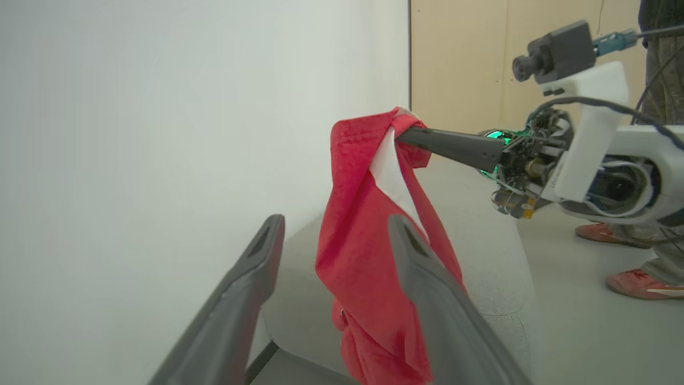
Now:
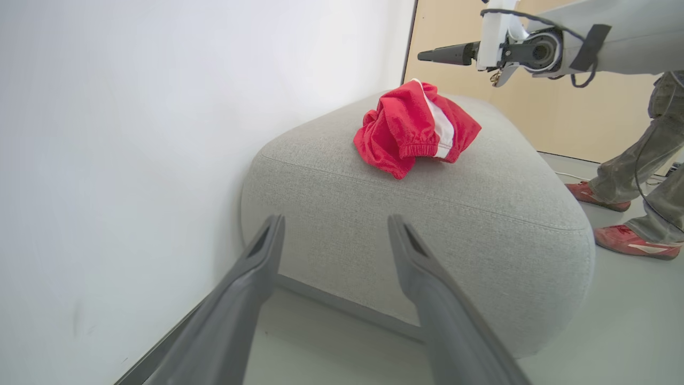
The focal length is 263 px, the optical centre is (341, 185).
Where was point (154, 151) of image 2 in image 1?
[197, 279]
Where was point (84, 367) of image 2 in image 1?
out of view
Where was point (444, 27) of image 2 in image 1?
[436, 94]
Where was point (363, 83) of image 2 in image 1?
hidden
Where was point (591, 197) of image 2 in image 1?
[612, 237]
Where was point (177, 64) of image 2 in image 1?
[208, 220]
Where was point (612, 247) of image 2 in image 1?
[631, 293]
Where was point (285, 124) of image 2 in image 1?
[293, 226]
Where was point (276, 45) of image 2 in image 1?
[277, 177]
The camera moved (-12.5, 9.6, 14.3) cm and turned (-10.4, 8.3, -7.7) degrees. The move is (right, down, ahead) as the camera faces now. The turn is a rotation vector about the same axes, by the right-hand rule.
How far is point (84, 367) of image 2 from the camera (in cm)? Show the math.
Same point in image 1: out of view, so can't triangulate
Estimated depth ≈ 31.7 cm
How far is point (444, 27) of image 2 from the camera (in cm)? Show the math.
Same point in image 1: (436, 94)
Lens distortion: small
Without the rotation = (436, 94) rotated by (10.4, -8.3, 7.7) degrees = (415, 54)
Disparity in x = 415 − 444 = -29 px
Pixels from centre = 415 − 341 = 74 px
Depth = (focal length × move right − pixels from centre × move ahead) / disparity = (263 × (-12.5) − 74 × 14.3) / (-29) = (-3287.5 − 1058.2) / (-29) = -4345.7 / (-29) = 149.9 cm
